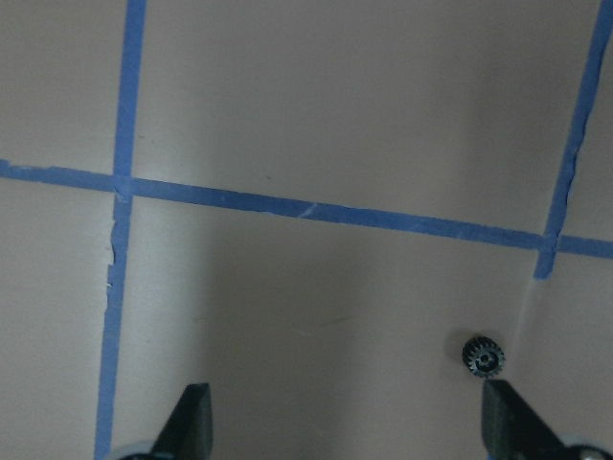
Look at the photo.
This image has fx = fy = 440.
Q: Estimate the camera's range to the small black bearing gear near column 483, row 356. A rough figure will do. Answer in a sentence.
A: Seen from the camera, the small black bearing gear near column 483, row 356 lies at a depth of 26 centimetres.
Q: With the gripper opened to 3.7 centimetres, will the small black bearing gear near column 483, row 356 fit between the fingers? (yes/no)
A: Yes.
